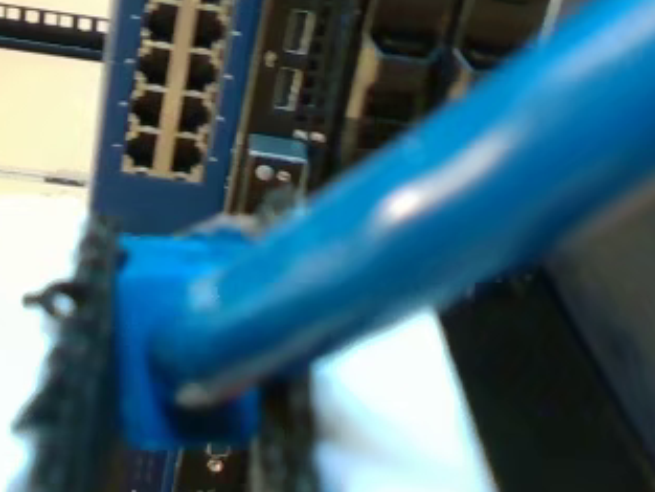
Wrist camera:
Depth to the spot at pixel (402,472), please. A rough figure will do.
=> approximately 8 cm
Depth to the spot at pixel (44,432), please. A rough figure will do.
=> approximately 8 cm
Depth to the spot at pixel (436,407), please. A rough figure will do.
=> approximately 8 cm
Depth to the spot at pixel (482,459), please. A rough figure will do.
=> approximately 8 cm
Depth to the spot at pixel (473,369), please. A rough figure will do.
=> approximately 9 cm
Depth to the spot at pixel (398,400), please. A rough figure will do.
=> approximately 8 cm
